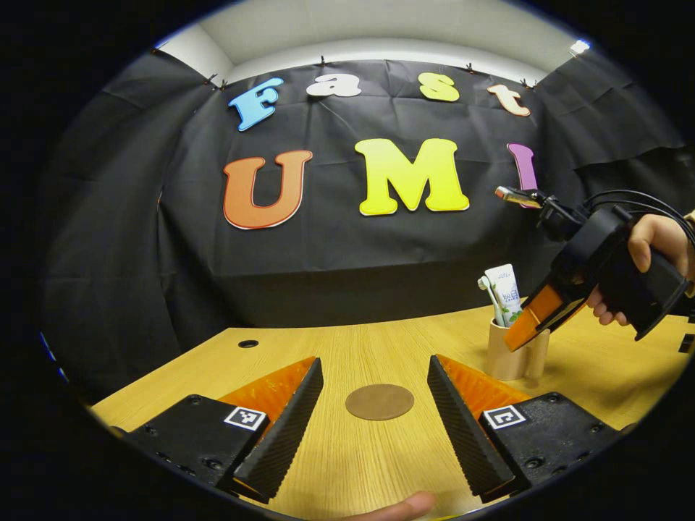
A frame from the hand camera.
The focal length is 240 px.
From the viewpoint of this photo, the surface at [289, 255] is 629 millimeters away.
From the lens, the surface at [435, 183] is about 640 millimeters away.
The estimated depth of the surface at [370, 290] from the camera is 640 millimeters.
The scene depth at the surface at [558, 315] is 147 millimeters.
A string stretched from the surface at [558, 315] to the surface at [384, 225] would measure 536 millimeters.
Relative to the camera, the surface at [355, 197] sits at a depth of 649 millimeters.
From the viewpoint of this photo, the surface at [384, 225] is 645 millimeters away.
